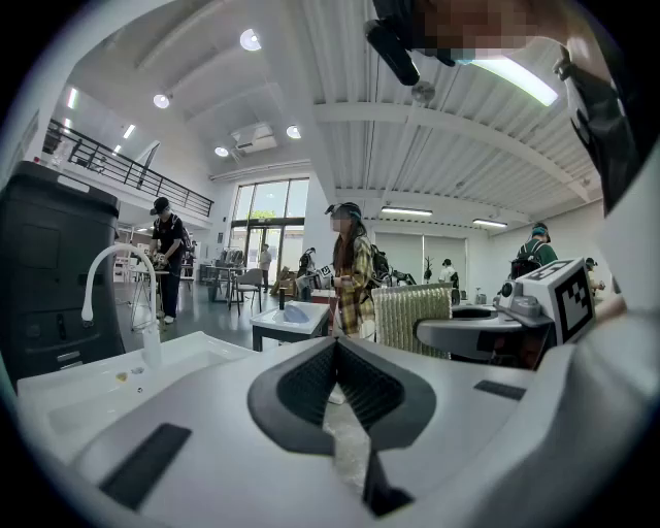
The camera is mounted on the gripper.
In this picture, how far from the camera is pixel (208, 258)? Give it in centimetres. The camera is 501.0 cm from pixel (208, 258).
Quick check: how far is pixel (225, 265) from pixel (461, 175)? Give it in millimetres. Estimated: 4728 mm.
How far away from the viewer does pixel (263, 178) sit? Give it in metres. It's about 5.108 m away.
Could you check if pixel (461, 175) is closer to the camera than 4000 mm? yep
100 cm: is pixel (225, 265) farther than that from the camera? yep
